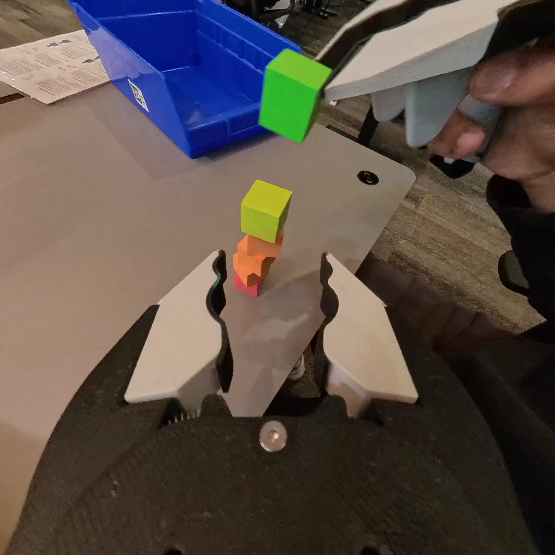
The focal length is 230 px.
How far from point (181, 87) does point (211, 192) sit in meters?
0.28

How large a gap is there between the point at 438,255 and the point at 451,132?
1.25 metres

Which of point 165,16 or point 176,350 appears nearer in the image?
point 176,350

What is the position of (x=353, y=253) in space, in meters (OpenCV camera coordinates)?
(0.095, -0.030, 0.292)

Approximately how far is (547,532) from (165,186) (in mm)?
446

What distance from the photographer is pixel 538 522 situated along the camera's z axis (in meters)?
0.14

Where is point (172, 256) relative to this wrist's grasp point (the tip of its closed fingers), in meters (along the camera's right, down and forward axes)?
(-0.117, -0.009, 0.108)

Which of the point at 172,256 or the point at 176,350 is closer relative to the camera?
the point at 176,350

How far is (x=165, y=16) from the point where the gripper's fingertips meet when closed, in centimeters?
55.2

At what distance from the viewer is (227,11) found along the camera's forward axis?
1.269 ft

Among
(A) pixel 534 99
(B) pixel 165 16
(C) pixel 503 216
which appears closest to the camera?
(A) pixel 534 99

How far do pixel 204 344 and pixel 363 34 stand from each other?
0.16 m

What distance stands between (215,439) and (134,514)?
1.6cm

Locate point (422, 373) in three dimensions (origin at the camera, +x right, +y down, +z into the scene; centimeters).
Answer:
(4.2, 2.8, 6.8)

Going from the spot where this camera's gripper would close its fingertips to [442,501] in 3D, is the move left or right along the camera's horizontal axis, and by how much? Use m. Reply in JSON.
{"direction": "right", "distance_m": 0.030}

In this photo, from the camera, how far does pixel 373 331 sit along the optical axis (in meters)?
0.08

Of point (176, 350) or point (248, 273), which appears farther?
point (248, 273)

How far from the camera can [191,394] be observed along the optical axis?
63 mm

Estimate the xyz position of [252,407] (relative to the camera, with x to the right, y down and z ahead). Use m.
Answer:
(-0.021, 0.110, 0.197)

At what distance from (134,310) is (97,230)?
117 mm

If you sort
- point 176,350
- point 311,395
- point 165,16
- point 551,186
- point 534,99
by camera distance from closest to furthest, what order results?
point 176,350
point 534,99
point 551,186
point 165,16
point 311,395

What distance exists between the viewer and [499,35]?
90 millimetres

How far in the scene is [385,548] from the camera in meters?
0.04

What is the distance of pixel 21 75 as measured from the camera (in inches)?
15.73

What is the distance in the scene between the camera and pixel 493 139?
0.17 m

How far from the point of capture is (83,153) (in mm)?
326

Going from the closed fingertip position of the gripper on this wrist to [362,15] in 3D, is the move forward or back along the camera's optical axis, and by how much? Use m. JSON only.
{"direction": "back", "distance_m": 0.042}
